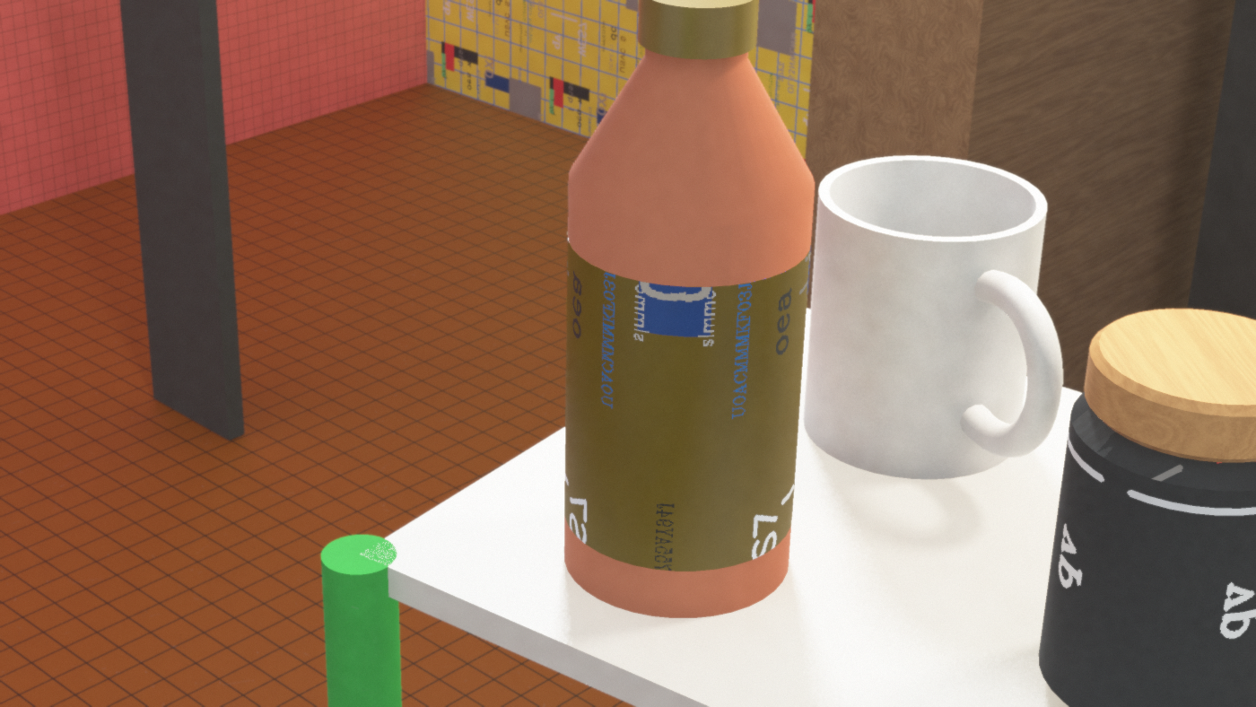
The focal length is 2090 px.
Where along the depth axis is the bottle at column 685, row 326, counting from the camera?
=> About 527 mm.
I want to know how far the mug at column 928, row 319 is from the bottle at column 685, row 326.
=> My estimate is 114 mm.
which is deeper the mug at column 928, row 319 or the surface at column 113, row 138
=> The surface at column 113, row 138 is the farther one.
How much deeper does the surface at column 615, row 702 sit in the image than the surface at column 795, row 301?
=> Around 2241 mm, I think.
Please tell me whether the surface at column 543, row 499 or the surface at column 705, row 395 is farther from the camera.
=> The surface at column 543, row 499 is further.
